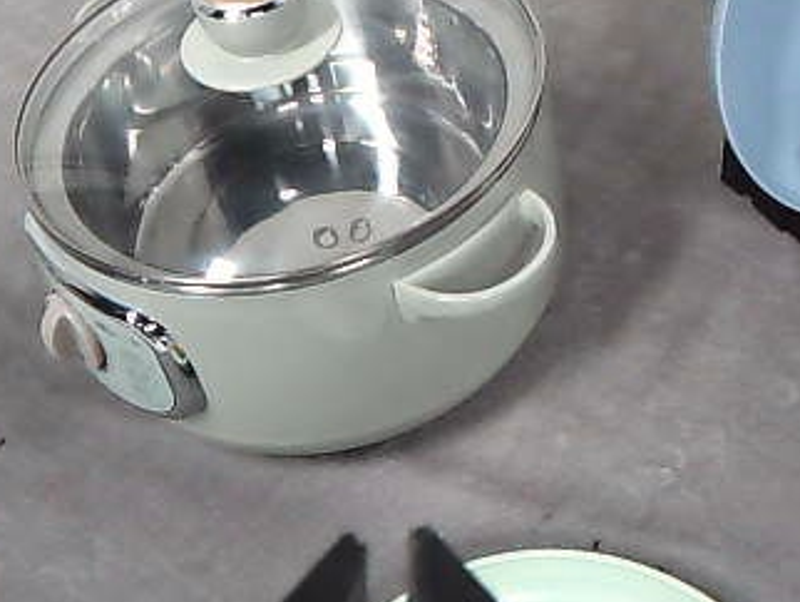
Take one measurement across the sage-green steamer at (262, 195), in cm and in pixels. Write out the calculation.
True size ≈ 23.0 cm
Edges: (23, 222), (551, 163)
Apparent size = √((551 - 23)² + (222 - 163)²) = 531 px
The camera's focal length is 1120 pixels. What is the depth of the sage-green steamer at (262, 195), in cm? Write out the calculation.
Depth = focal length · true size / apparent size = 1120 · 23.0 / 531 = 48.5 cm
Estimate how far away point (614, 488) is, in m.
0.502
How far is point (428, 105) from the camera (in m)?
0.574
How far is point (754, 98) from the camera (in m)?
0.524
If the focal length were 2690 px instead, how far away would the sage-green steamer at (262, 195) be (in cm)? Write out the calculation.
Depth = focal length · true size / apparent size = 2690 · 23.0 / 531 = 116.5 cm
